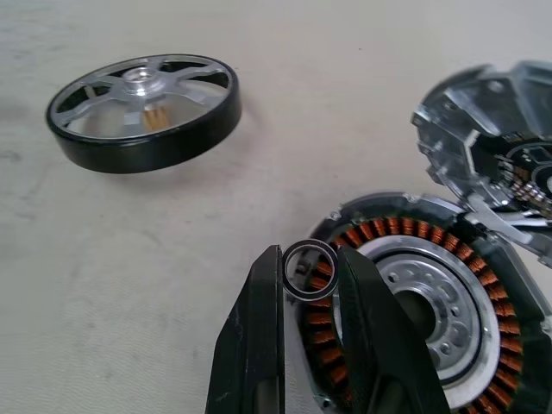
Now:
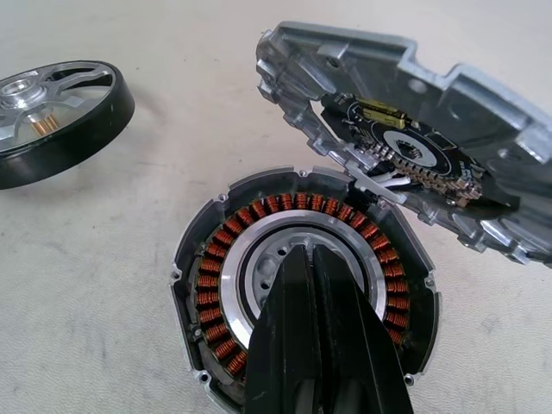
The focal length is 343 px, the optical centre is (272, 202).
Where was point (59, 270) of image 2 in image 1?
[153, 260]
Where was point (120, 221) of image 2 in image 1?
[215, 220]
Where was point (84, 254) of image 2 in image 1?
[178, 249]
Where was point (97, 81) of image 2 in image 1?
[208, 77]
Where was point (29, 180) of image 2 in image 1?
[143, 169]
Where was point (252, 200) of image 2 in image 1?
[359, 220]
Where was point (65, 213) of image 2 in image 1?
[162, 204]
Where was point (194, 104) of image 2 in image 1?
[291, 112]
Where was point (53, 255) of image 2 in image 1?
[149, 245]
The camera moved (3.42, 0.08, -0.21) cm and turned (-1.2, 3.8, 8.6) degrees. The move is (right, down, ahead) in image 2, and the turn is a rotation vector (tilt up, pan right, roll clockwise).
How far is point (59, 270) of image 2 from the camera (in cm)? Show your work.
Same point in image 1: (153, 260)
Lens distortion: small
Without the rotation = (153, 260) rotated by (1.2, -3.8, -8.6) degrees = (137, 273)
Shift in x = 137 - 59 = 78 px
Pixels from centre = 137 - 272 = -135 px
Depth = (focal length × move right - pixels from centre × move ahead) / shift = (343 × 3.42 - (-135) × (-0.21)) / 78 = (1173.06 - 28.35) / 78 = 1144.71 / 78 = 14.7 cm
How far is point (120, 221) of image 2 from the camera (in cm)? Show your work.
Same point in image 1: (215, 220)
Lens distortion: small
Without the rotation = (215, 220) rotated by (1.2, -3.8, -8.6) degrees = (194, 223)
Shift in x = 194 - 120 = 74 px
Pixels from centre = 194 - 272 = -78 px
Depth = (focal length × move right - pixels from centre × move ahead) / shift = (343 × 3.42 - (-78) × (-0.21)) / 74 = (1173.06 - 16.38) / 74 = 1156.68 / 74 = 15.6 cm
